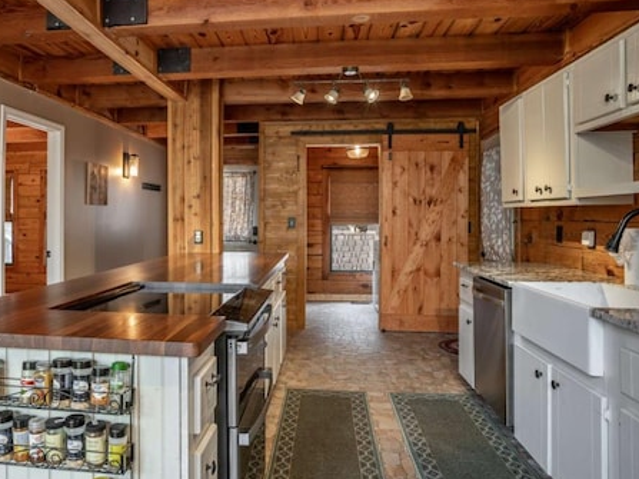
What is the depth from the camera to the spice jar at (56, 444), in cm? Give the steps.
Edges: (55, 417), (55, 465)
Actual size across the line of sight ≈ 13.2 cm
Apparent size = 465 - 417 = 48 px
Focal length ≈ 460 px
Distance = focal length · actual size / apparent size = 460 · 13.2 / 48 = 126.5 cm
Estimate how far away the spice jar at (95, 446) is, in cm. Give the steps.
Edges: (96, 420), (96, 467)
Actual size across the line of sight ≈ 12.7 cm
Apparent size = 467 - 420 = 47 px
Distance = focal length · actual size / apparent size = 460 · 12.7 / 47 = 124.3 cm
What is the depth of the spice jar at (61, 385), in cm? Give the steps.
Edges: (61, 357), (61, 408)
Actual size across the line of sight ≈ 14.3 cm
Apparent size = 408 - 357 = 51 px
Distance = focal length · actual size / apparent size = 460 · 14.3 / 51 = 129.0 cm
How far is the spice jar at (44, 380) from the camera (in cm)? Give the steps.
Edges: (45, 361), (42, 405)
Actual size across the line of sight ≈ 12.5 cm
Apparent size = √((45 - 42)² + (405 - 361)²) = 44 px
Distance = focal length · actual size / apparent size = 460 · 12.5 / 44 = 130.7 cm
